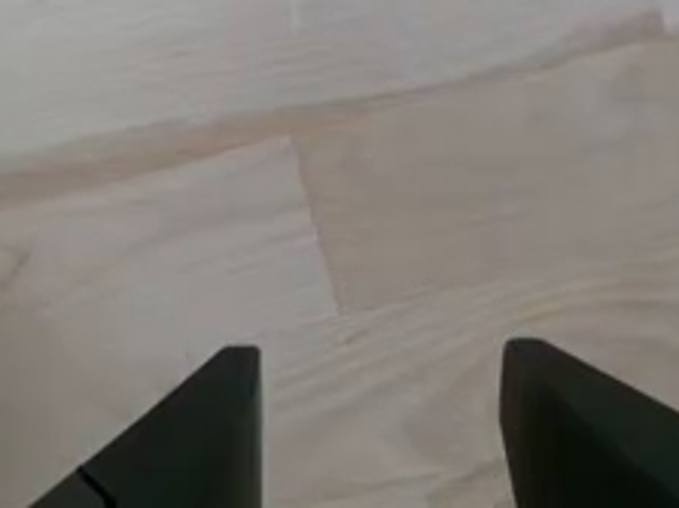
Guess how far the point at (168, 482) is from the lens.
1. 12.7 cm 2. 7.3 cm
2. 7.3 cm
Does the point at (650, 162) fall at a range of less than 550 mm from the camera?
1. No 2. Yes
2. Yes
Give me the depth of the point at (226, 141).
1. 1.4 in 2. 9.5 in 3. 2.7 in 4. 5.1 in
2. 9.5 in
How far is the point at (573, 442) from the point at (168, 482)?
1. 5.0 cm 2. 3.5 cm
2. 3.5 cm
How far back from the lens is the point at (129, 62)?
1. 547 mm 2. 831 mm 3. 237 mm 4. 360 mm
3. 237 mm
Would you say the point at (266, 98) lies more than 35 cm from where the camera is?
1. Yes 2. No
2. No
